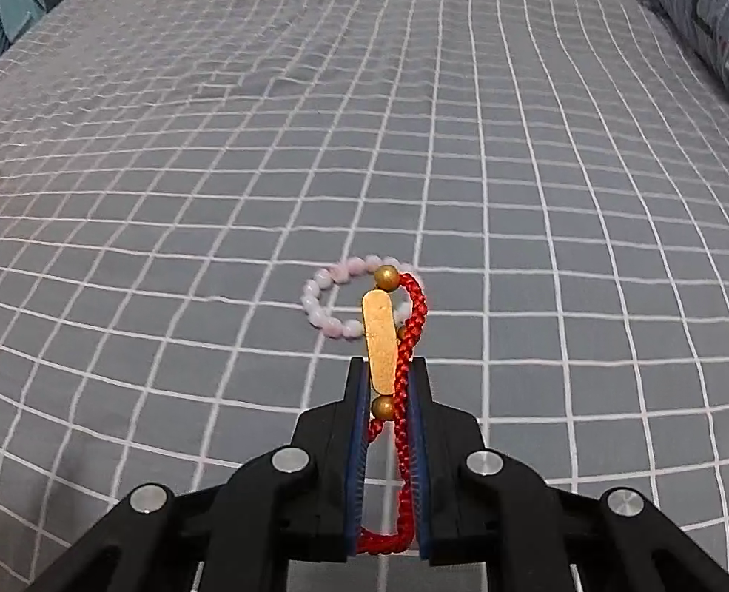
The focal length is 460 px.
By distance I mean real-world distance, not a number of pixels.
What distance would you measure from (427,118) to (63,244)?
38.1cm

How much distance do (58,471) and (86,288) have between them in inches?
5.80

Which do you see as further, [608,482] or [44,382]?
[44,382]

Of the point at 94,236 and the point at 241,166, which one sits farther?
the point at 241,166

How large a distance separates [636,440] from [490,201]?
0.721ft

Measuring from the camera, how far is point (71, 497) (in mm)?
208

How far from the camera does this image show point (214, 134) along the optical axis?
0.44 metres

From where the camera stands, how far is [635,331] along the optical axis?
265 millimetres

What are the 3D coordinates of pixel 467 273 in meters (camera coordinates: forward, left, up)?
(0.306, -0.070, 0.015)

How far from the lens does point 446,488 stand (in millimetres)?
73

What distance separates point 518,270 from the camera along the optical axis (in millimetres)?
306

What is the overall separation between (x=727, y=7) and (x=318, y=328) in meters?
0.72

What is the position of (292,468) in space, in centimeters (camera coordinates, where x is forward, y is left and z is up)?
(7.4, 1.3, -3.0)

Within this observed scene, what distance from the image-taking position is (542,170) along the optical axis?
1.267ft

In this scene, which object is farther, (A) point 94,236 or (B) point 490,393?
(A) point 94,236

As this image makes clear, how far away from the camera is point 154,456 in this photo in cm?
22.8

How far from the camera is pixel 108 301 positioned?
0.30 metres

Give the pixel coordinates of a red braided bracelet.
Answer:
(417, 318)
